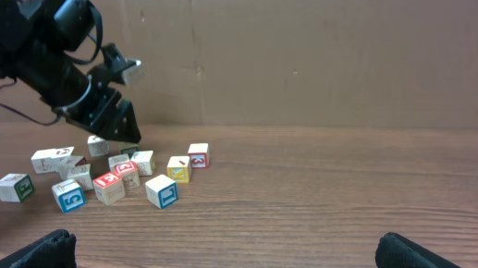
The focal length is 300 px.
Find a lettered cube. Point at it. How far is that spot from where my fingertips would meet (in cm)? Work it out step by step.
Where the fingertips would meet: pixel (233, 247), depth ~ 9.5 cm
Lettered cube: pixel (108, 184), depth ~ 40.6 cm
Forward = object depth - fingertip depth = 40.6 - 9.5 = 31.1 cm
Right of the fingertips ~ -17.0 cm
Down from the fingertips ~ 2.9 cm
Straight-line distance = sqrt(forward**2 + right**2 + down**2) = sqrt(31.1**2 + (-17.0)**2 + 2.9**2) = 35.6 cm
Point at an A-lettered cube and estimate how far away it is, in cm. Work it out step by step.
Location: (68, 195)
Edges: (63, 181), (74, 208)
Size in pixels = sqrt((74 - 63)**2 + (208 - 181)**2) = 29 px
True size ~ 4.1 cm
Distance from the camera = focal length * true size / size in pixels = 300 * 4.1 / 29 = 42.4 cm
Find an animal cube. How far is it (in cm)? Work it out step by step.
Location: (13, 188)
Edges: (14, 174), (14, 201)
Size in pixels = 201 - 174 = 27 px
True size ~ 4.0 cm
Distance from the camera = focal length * true size / size in pixels = 300 * 4.0 / 27 = 44.4 cm
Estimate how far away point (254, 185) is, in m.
0.44
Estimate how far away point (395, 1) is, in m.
0.49
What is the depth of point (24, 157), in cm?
55.7
